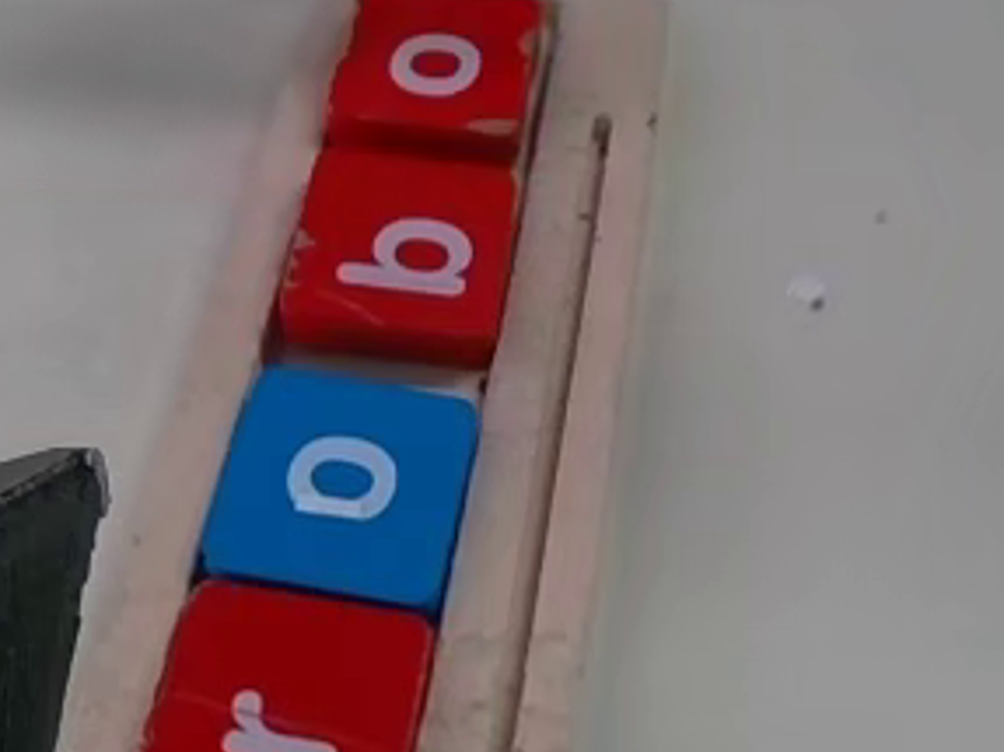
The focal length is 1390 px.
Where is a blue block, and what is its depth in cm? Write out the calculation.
Pixel: (341, 487)
Edges: (224, 465), (461, 510)
Span in the image = sqrt((461 - 224)^2 + (510 - 465)^2) = 241 px
Real span ≈ 3.1 cm
Distance from the camera = focal length * real span / span in the image = 1390 * 3.1 / 241 = 17.9 cm
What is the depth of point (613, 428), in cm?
19.0
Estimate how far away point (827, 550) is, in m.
0.181
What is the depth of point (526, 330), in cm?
19.5
